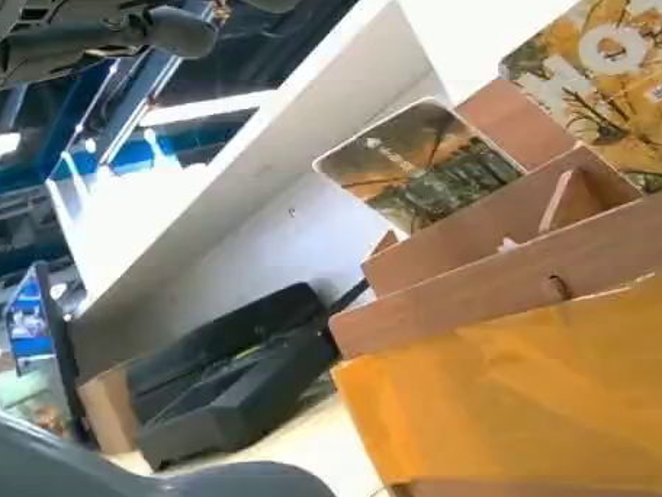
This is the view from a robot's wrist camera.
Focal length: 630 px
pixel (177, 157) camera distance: 168 inches.
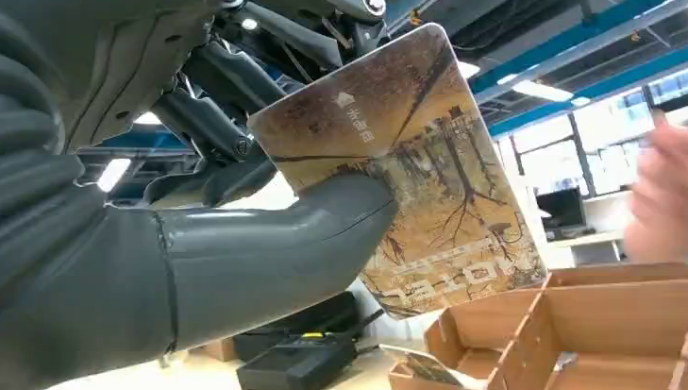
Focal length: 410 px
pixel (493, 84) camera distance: 136 inches.
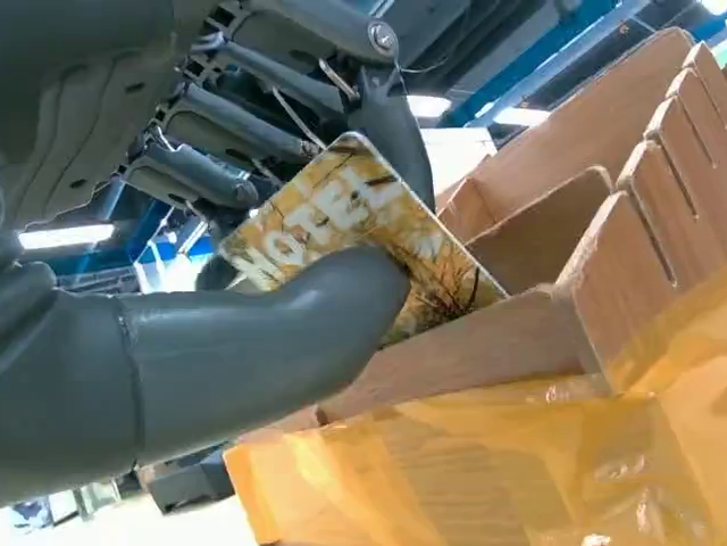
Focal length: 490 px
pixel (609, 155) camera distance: 8 inches.
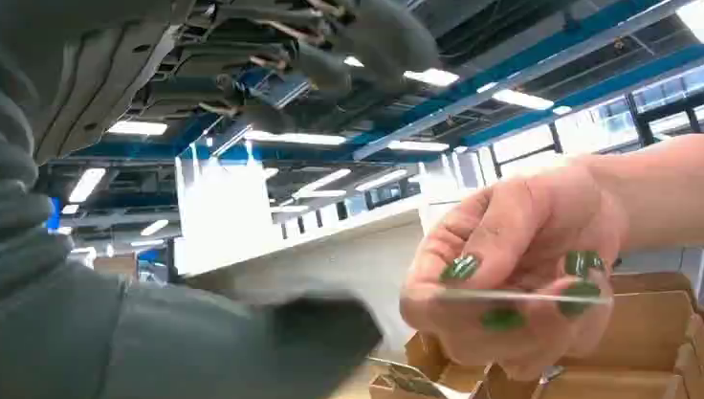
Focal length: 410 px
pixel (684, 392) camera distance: 8 inches.
